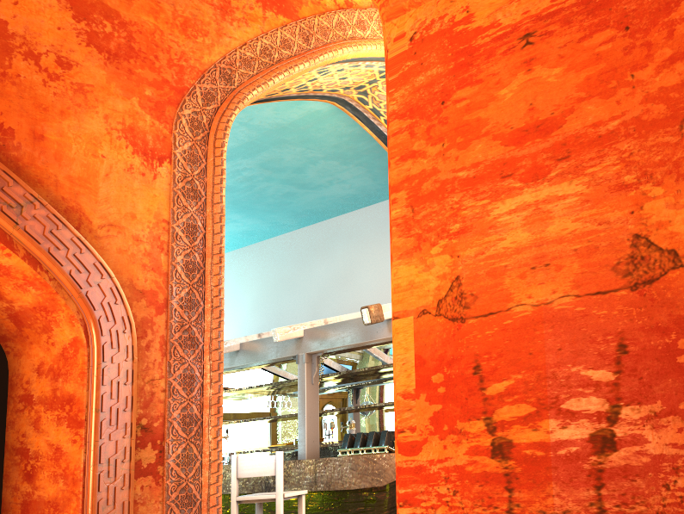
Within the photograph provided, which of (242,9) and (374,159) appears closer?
(242,9)

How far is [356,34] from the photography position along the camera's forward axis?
18.3ft

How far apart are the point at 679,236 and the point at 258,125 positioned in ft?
20.8

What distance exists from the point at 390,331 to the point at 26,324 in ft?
11.7

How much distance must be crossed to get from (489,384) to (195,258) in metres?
2.68

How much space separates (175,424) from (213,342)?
18.5 inches

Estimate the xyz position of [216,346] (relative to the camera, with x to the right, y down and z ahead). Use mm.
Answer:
(-651, 492, 4242)

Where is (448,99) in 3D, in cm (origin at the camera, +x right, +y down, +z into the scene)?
(31, -48, 227)

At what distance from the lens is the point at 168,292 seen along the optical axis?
422cm

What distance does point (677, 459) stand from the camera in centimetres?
152

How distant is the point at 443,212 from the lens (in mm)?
2205

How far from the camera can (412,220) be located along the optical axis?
7.53ft

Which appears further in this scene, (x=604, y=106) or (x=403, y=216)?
(x=403, y=216)

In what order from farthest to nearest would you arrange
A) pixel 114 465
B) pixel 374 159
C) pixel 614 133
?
pixel 374 159 > pixel 114 465 > pixel 614 133

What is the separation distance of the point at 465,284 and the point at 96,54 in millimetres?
2877

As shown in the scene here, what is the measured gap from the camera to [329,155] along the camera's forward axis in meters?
8.31

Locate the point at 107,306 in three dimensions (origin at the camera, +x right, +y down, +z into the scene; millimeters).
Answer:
(-1096, 253, 3964)

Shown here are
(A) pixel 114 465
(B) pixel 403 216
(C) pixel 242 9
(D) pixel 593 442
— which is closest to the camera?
(D) pixel 593 442

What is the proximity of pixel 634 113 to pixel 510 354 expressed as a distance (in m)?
0.70

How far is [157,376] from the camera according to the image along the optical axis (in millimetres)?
4084

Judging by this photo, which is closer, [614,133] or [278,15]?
[614,133]

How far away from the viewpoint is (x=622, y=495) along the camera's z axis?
161 centimetres

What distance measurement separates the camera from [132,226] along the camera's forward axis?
4.18m
